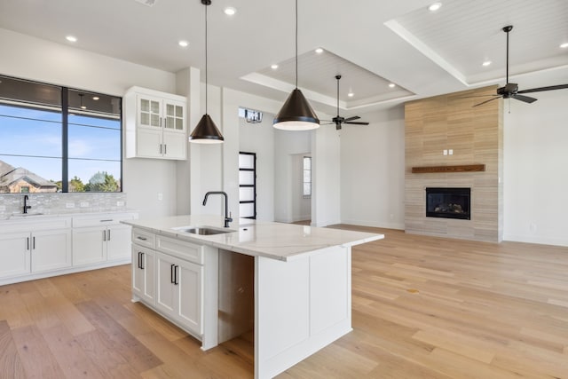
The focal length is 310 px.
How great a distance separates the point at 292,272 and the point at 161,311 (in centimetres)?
145

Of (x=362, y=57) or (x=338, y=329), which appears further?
(x=362, y=57)

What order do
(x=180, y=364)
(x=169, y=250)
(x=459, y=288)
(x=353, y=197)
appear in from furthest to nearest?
(x=353, y=197) → (x=459, y=288) → (x=169, y=250) → (x=180, y=364)

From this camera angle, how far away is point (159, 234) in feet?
9.05

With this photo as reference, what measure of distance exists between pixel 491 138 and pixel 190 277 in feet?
21.1

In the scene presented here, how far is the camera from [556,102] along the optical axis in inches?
236

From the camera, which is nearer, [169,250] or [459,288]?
[169,250]

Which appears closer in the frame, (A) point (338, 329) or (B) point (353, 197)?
(A) point (338, 329)

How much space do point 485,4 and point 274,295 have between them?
4.18 meters

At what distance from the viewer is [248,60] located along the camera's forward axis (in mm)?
4957

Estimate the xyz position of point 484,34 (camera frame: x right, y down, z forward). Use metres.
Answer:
(2.87, -2.23, 4.47)

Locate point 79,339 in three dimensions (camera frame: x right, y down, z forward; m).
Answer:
(-1.63, 1.19, 2.48)

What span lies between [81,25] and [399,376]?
193 inches

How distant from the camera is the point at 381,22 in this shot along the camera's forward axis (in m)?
3.78

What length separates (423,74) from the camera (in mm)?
5566

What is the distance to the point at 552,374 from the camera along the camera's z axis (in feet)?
6.65

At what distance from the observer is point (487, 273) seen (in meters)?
4.22

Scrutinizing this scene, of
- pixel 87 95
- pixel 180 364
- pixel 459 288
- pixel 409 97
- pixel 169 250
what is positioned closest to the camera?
pixel 180 364

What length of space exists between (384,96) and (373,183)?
2.35 meters

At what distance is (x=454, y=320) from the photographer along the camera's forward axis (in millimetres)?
2820

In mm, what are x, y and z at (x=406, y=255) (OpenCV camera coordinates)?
(2103, 1124, 5324)

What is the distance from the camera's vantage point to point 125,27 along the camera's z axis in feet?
12.7

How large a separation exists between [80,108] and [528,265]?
23.4 ft
